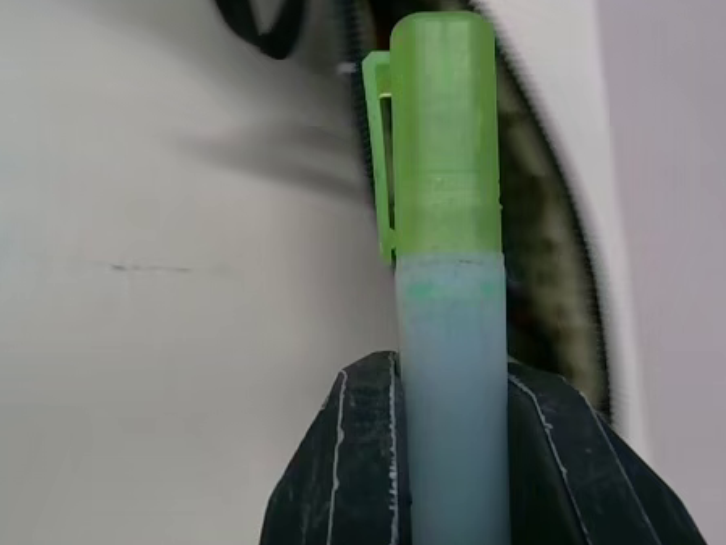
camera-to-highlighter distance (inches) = 3.5
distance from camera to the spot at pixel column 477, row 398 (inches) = 3.2
